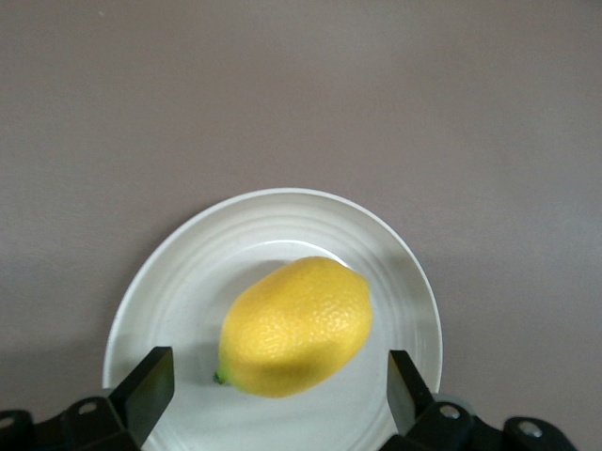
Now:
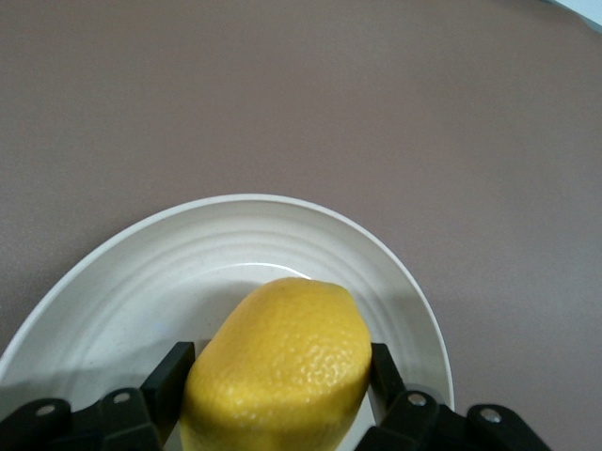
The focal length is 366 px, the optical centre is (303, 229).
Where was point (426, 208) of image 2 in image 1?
[419, 182]
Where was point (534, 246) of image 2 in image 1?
[520, 208]
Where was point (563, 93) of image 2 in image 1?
[552, 61]
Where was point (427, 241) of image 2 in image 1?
[421, 211]
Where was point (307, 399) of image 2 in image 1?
[323, 336]
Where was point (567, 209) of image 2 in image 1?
[552, 172]
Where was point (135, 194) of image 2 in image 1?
[183, 193]
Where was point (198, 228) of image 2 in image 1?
[234, 218]
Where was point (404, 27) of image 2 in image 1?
[396, 19]
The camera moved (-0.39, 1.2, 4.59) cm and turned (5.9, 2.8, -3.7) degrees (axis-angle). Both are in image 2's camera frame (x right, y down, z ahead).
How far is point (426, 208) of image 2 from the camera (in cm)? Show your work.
In image 1: (419, 182)
Lens distortion: small
Corrected for the turn = (419, 182) rotated by (-5.9, -2.8, 3.7) degrees = (400, 227)
Disparity in x = 400 - 426 = -26 px
Pixels from centre = 400 - 303 = 97 px
Depth = (focal length * move right - pixels from centre * move ahead) / disparity = (366 * (-0.39) - 97 * 4.59) / (-26) = (-142.74 - 445.23) / (-26) = -587.97 / (-26) = 22.6 cm
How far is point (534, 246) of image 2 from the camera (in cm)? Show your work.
In image 1: (520, 208)
Lens distortion: small
Corrected for the turn = (520, 208) rotated by (-5.9, -2.8, 3.7) degrees = (496, 259)
Disparity in x = 496 - 534 = -38 px
Pixels from centre = 496 - 303 = 193 px
Depth = (focal length * move right - pixels from centre * move ahead) / disparity = (366 * (-0.39) - 193 * 4.59) / (-38) = (-142.74 - 885.87) / (-38) = -1028.61 / (-38) = 27.1 cm
